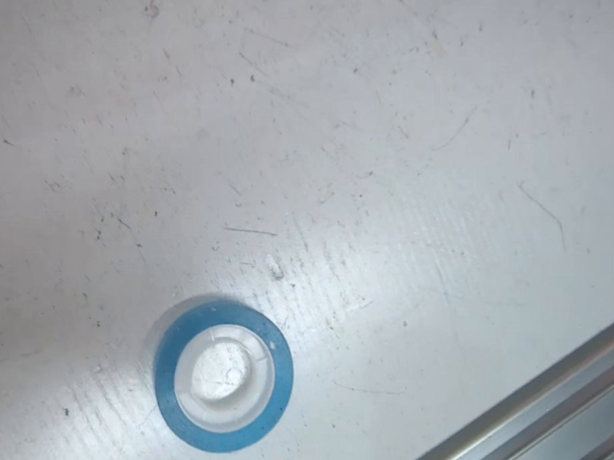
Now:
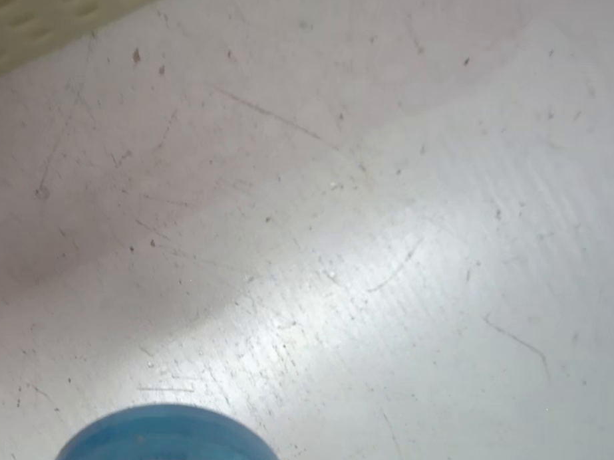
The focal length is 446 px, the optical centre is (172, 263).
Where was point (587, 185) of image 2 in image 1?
[593, 79]
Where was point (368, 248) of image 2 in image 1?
[434, 110]
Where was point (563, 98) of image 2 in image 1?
[580, 4]
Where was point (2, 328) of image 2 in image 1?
[92, 149]
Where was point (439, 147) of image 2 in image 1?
[492, 28]
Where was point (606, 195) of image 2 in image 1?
[605, 89]
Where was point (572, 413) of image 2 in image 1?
[578, 278]
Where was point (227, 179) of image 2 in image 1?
[324, 27]
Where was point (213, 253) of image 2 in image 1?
[306, 96]
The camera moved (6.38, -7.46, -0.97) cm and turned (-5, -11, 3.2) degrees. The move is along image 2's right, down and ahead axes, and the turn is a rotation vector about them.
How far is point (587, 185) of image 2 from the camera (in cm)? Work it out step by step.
Same point in image 1: (593, 79)
Lens distortion: small, but non-square pixels can throw off triangulation
Depth by eye ≈ 15.6 cm
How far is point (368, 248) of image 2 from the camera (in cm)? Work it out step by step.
Same point in image 1: (434, 110)
Lens distortion: small, but non-square pixels can throw off triangulation
Depth by eye ≈ 16.1 cm
